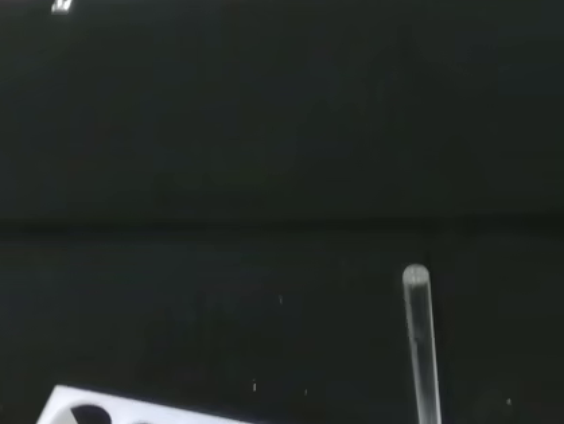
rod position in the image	(420, 381)
